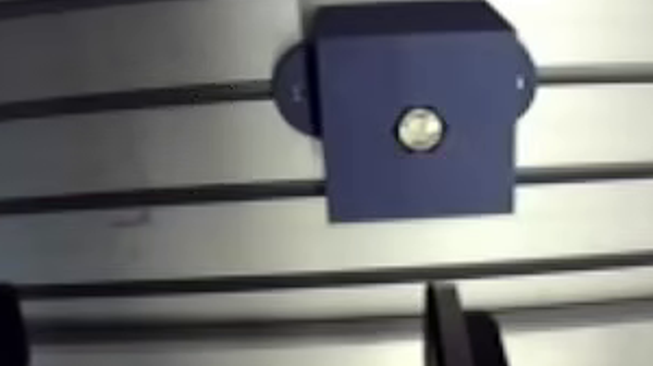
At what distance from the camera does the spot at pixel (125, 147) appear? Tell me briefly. I'd say 394 mm.
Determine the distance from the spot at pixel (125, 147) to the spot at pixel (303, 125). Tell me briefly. approx 88 mm
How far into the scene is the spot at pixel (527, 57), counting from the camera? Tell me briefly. I'd estimate 366 mm.
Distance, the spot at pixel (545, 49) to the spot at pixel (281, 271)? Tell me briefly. Around 168 mm.
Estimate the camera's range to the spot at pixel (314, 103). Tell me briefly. 372 mm.
